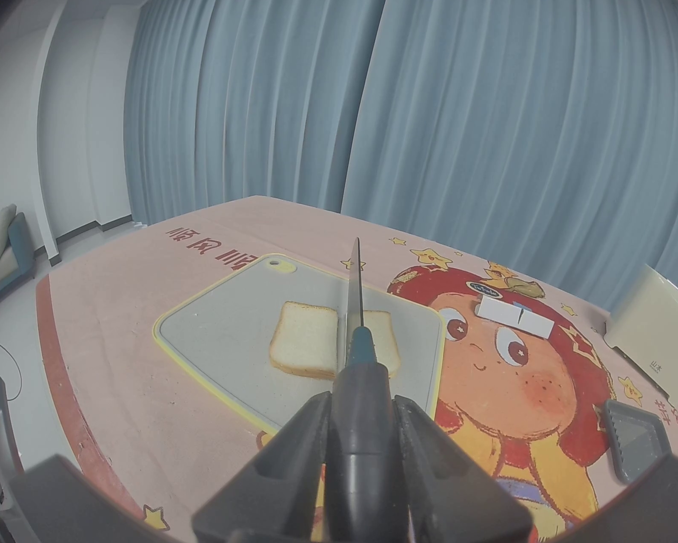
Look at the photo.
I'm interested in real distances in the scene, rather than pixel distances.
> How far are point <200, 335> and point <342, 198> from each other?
roughly 98.7cm
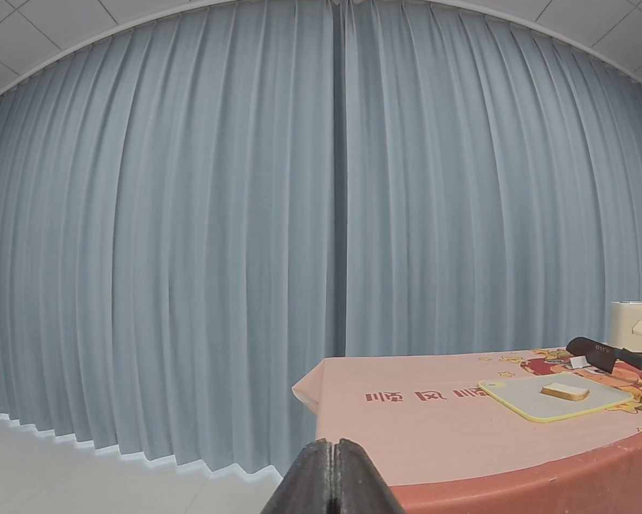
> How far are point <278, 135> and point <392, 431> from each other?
roughly 137.9cm
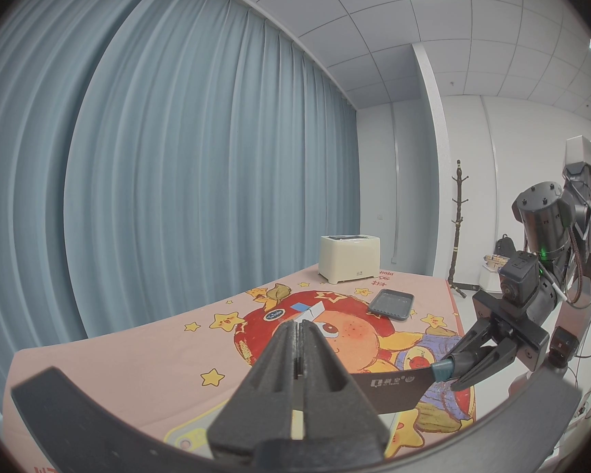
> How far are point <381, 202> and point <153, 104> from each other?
roughly 293.4cm
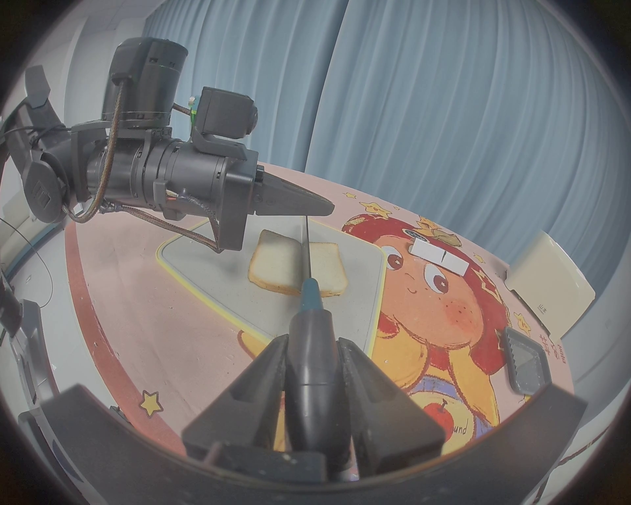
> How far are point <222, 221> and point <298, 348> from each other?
roughly 7.9cm
